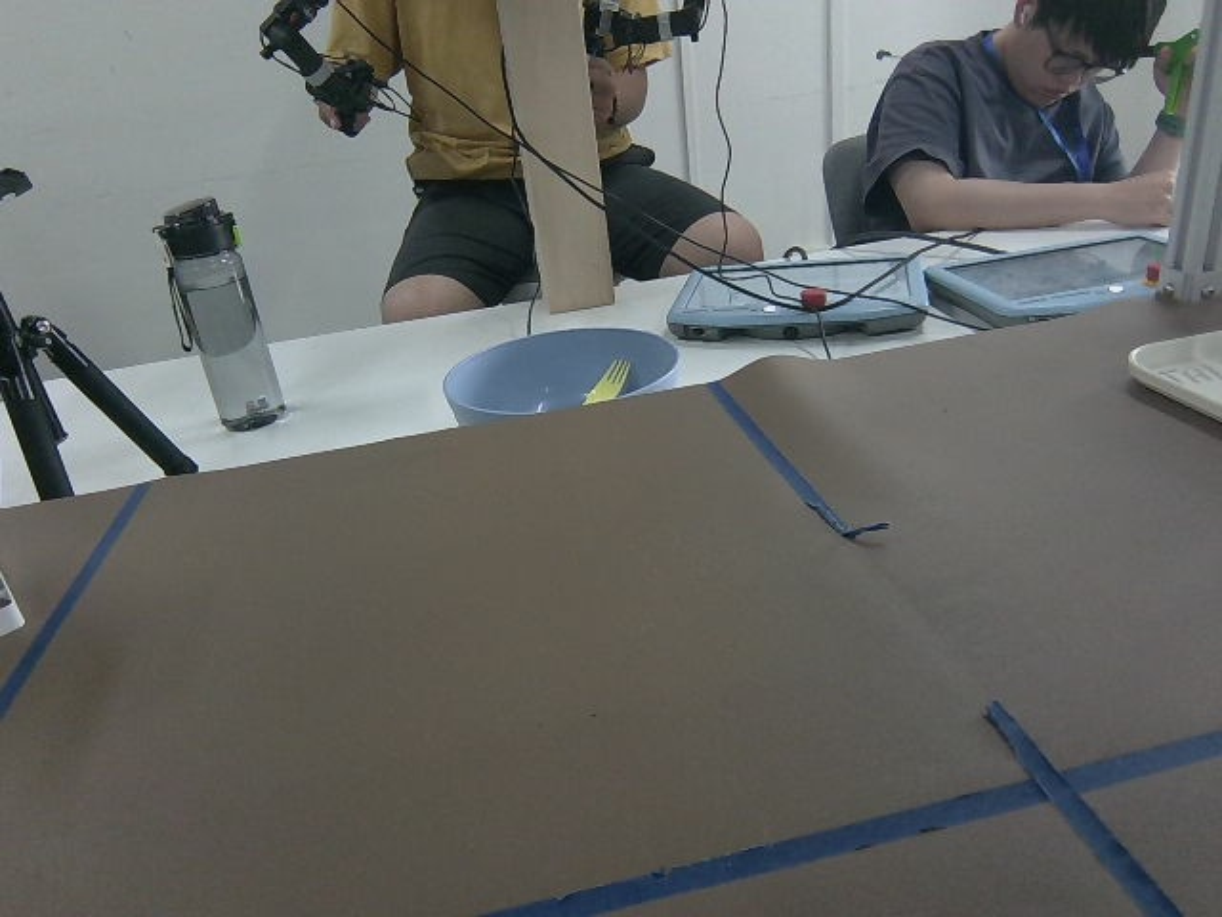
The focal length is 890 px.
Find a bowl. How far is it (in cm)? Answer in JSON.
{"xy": [537, 373], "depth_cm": 79.9}
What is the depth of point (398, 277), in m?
1.345
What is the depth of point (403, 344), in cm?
115.2
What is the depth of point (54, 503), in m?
0.588
